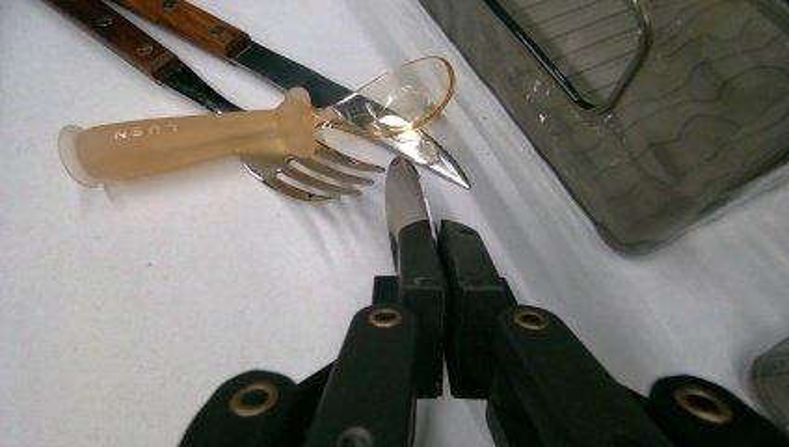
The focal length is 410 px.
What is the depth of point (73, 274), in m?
0.128
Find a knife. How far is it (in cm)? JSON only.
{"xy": [231, 49], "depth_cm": 15.9}
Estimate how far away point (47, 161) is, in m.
0.147
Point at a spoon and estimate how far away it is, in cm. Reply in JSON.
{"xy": [127, 149], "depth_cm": 13.0}
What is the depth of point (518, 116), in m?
0.143
